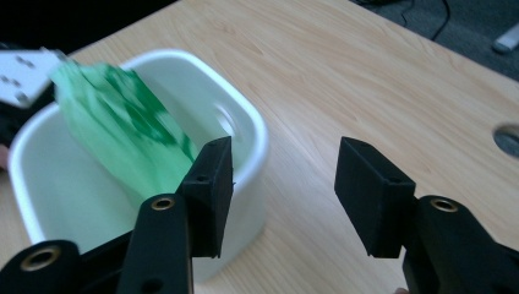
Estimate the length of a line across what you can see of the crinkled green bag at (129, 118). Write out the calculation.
True size ≈ 5.4 cm
Opposite edges: (90, 152), (155, 96)
Apparent size = √((155 - 90)² + (152 - 96)²) = 86 px
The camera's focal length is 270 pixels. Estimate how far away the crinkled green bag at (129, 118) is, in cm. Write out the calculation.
Distance from the camera = focal length × true size / apparent size = 270 × 5.4 / 86 = 17.0 cm
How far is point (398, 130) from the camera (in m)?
0.316
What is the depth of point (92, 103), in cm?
16.5
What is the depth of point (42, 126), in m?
0.163
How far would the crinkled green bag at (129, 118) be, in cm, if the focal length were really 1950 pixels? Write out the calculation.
Distance from the camera = focal length × true size / apparent size = 1950 × 5.4 / 86 = 122.4 cm
